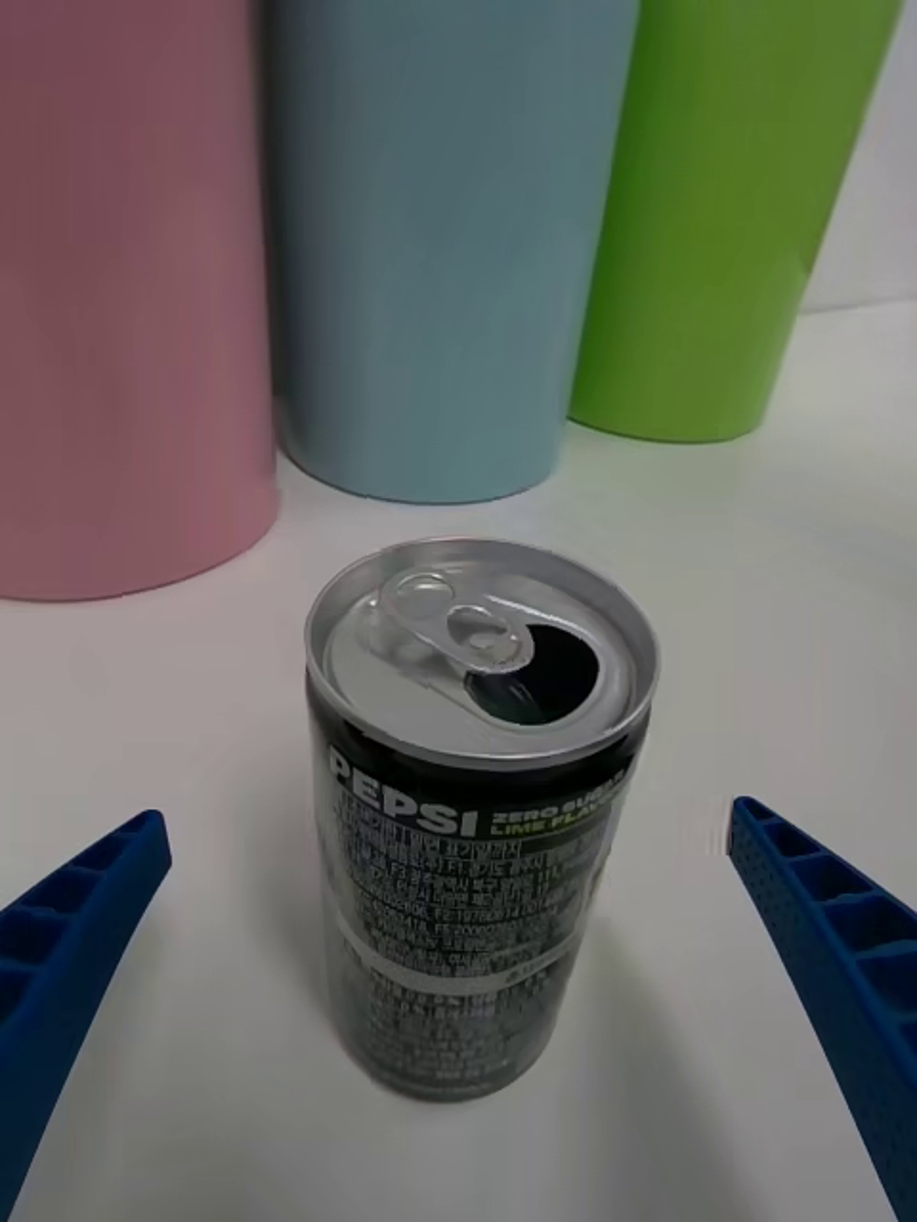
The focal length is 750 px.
Q1. Can you tell how far the can at (478, 842) is from the camera? Spell it out.
A1. Ten centimetres.

Q2. Teleop here, how wide is the can at (478, 842) so I can set the jaws? Spell it out.
A2. Five centimetres.

